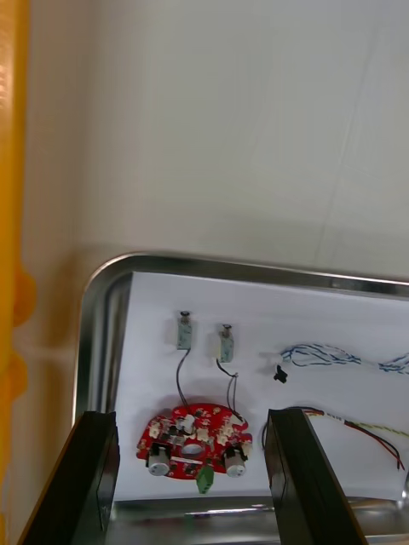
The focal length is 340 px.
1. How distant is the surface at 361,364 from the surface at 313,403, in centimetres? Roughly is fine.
About 5 centimetres, straight-line.
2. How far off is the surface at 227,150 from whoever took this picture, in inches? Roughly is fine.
Approximately 9 inches.
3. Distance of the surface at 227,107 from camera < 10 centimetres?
no
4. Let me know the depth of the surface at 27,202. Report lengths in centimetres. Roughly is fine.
Close to 21 centimetres.
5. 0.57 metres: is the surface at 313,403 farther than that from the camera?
no
